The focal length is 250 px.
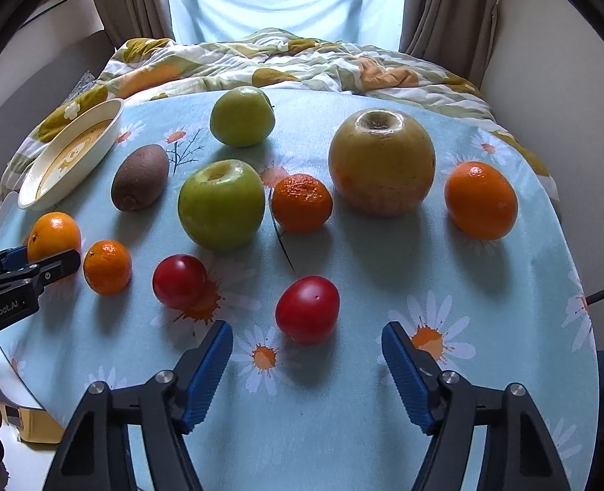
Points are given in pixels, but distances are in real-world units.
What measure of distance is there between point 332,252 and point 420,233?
6.4 cm

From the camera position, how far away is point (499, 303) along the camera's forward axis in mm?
132

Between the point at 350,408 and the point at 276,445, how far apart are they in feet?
0.142

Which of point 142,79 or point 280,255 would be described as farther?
point 142,79

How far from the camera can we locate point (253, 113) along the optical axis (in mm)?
174

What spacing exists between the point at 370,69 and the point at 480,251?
0.734m

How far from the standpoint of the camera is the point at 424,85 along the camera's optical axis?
65.3 centimetres

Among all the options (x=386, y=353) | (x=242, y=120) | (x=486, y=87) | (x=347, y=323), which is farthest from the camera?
(x=486, y=87)

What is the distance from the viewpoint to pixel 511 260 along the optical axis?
14.8cm

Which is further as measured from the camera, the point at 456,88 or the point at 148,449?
the point at 456,88

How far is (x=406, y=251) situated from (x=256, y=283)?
9.6 cm

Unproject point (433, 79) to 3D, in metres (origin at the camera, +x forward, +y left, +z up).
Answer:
(0.679, -0.466, 0.605)

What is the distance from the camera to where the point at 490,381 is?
10.7 cm

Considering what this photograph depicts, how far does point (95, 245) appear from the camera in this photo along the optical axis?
0.127 metres

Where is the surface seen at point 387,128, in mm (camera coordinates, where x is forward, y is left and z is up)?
(131, -49, 69)

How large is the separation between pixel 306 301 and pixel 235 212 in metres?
0.056

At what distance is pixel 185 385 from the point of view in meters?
0.066

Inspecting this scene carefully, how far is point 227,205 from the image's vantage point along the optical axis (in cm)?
12.2

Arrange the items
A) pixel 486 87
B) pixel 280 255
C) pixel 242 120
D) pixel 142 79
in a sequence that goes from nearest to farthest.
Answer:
pixel 280 255 < pixel 242 120 < pixel 142 79 < pixel 486 87

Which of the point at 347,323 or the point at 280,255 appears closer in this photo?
the point at 347,323

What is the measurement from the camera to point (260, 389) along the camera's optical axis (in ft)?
0.376

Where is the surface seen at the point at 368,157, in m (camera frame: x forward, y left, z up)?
(0.130, -0.036, 0.049)

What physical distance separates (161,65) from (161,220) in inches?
34.24
